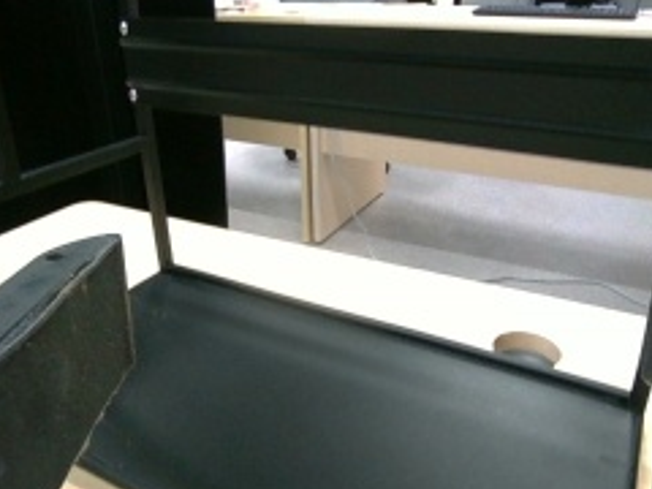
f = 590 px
the surface at (175, 175) depth estimate: 162.4 centimeters
the surface at (569, 4) camera depth: 174.6 centimeters
the surface at (457, 1) / the surface at (547, 378) distance: 211.4 centimeters
camera depth of the surface at (457, 1): 218.9 centimeters
